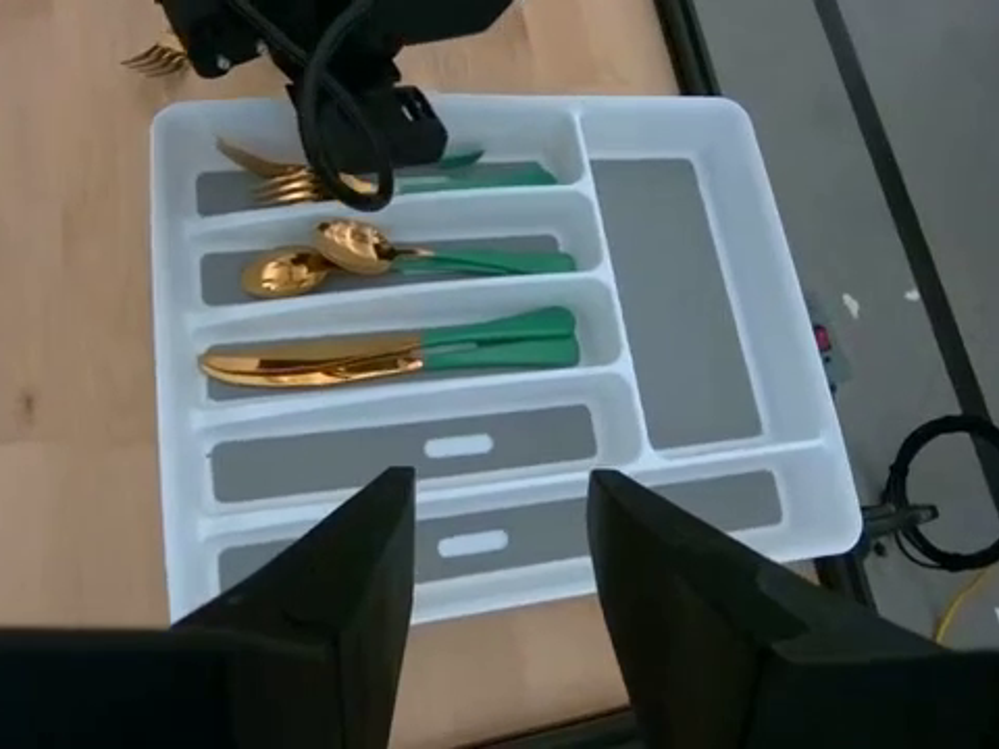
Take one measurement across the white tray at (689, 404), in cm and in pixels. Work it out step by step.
Physical size ≈ 38.9 cm
Opposite edges: (157, 366), (815, 346)
Size in pixels = √((815 − 157)² + (366 − 346)²) = 658 px
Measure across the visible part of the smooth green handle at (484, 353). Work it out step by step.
Physical size ≈ 9.3 cm
Opposite edges: (431, 355), (579, 352)
Size in pixels = √((579 − 431)² + (355 − 352)²) = 148 px
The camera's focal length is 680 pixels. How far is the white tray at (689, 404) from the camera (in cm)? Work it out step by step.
Distance = focal length × physical size ÷ size in pixels = 680 × 38.9 ÷ 658 = 40.2 cm
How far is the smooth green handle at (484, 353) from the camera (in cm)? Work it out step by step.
Distance = focal length × physical size ÷ size in pixels = 680 × 9.3 ÷ 148 = 42.7 cm
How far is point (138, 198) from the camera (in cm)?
41.6
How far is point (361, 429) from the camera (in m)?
0.398
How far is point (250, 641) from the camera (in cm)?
3.8
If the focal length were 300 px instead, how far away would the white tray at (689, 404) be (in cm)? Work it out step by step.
Distance = focal length × physical size ÷ size in pixels = 300 × 38.9 ÷ 658 = 17.7 cm
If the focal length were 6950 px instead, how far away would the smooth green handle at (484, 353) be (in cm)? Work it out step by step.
Distance = focal length × physical size ÷ size in pixels = 6950 × 9.3 ÷ 148 = 436.7 cm
